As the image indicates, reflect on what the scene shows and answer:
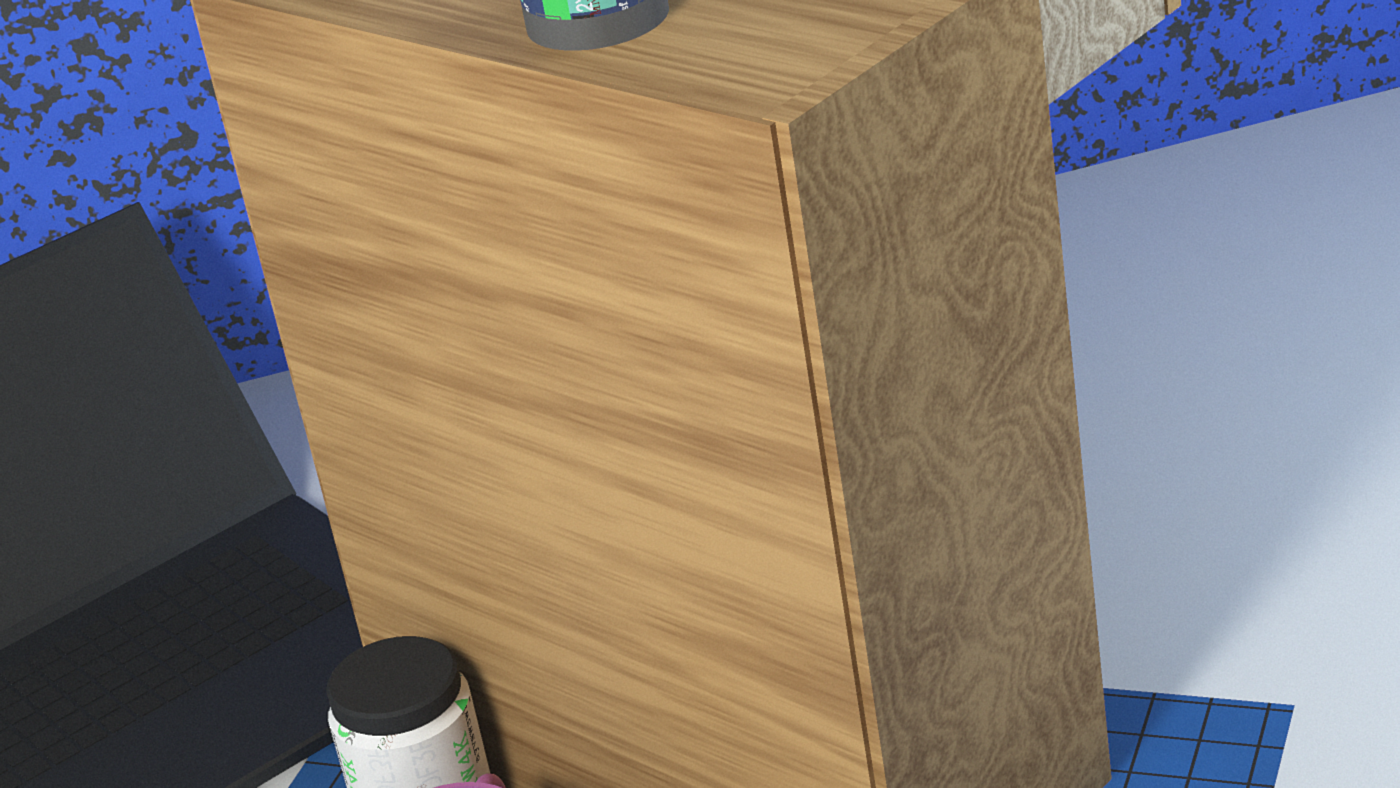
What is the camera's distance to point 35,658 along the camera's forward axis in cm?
169.2

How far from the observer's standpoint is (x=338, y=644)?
65.28 inches

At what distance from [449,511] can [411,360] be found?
0.092 metres

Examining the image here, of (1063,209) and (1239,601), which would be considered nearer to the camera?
(1239,601)

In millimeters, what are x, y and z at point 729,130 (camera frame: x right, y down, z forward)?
(12, -109, 1133)

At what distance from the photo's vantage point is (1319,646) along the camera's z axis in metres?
1.535

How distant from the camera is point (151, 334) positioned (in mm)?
1790

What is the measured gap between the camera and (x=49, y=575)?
173.0 centimetres

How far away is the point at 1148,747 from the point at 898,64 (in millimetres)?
488

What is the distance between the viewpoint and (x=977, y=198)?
123.2cm

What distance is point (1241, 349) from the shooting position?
1.811 meters

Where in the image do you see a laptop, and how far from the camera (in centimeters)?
(148, 539), 176.3 centimeters

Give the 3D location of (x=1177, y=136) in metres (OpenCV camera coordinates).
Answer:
(0.360, -0.194, 2.068)

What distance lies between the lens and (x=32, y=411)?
1.745m

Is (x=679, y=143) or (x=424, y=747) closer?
(x=679, y=143)

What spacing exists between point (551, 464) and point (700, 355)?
148 millimetres

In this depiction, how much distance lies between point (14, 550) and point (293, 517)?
0.586 ft

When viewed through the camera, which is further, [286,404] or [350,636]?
[286,404]
